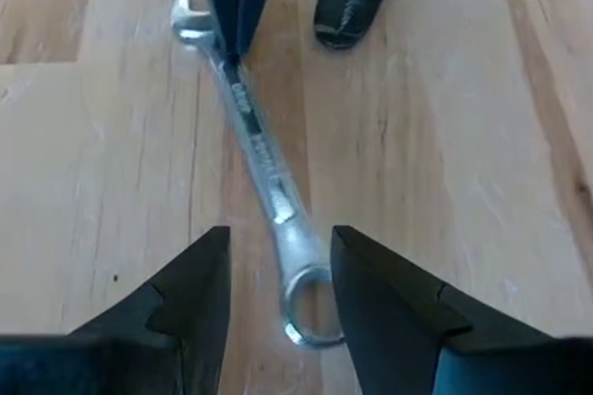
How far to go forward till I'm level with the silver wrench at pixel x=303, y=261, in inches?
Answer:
About 0.8 in
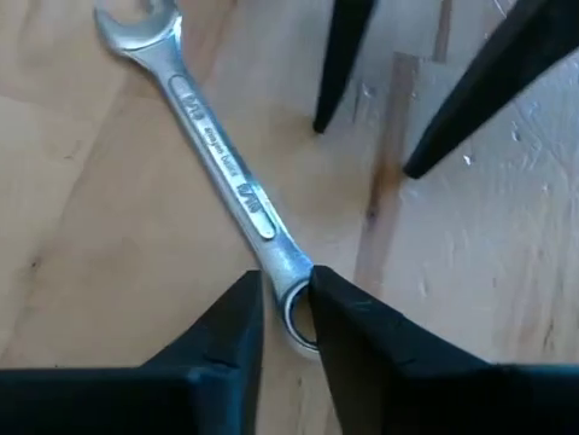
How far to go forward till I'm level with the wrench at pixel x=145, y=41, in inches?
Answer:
About 1.8 in
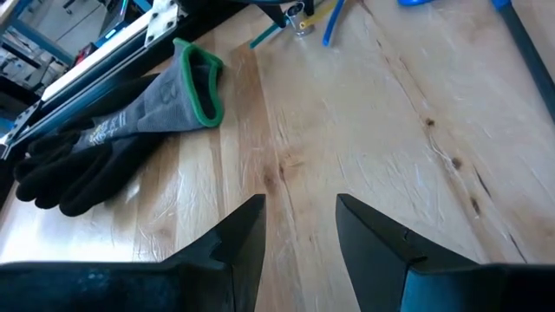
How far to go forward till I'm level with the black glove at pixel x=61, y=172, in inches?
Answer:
About 5.8 in
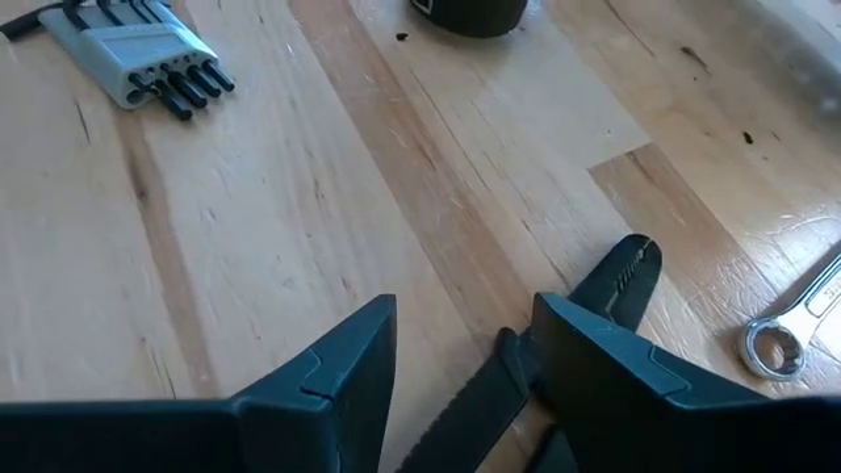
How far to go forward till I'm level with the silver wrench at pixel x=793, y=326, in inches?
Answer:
About 1.8 in
